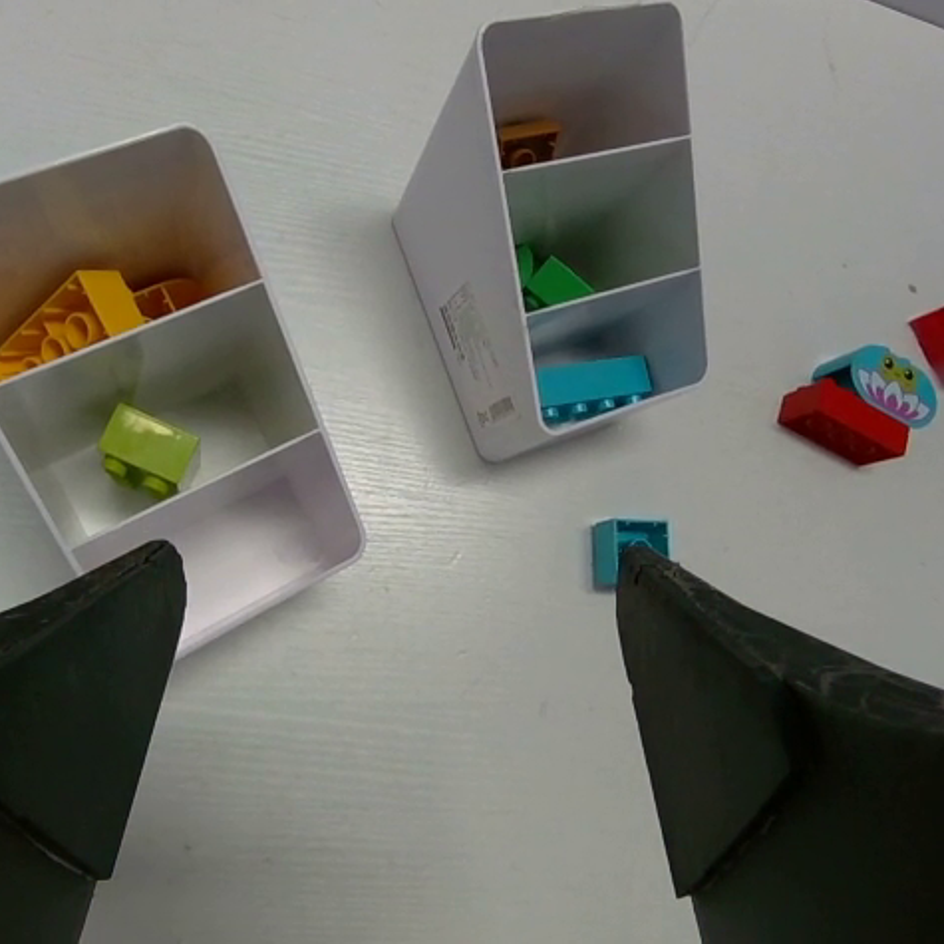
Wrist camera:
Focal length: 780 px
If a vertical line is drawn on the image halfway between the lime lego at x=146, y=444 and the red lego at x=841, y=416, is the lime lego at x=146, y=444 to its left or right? left
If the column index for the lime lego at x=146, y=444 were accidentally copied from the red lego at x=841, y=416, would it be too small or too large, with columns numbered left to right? too large
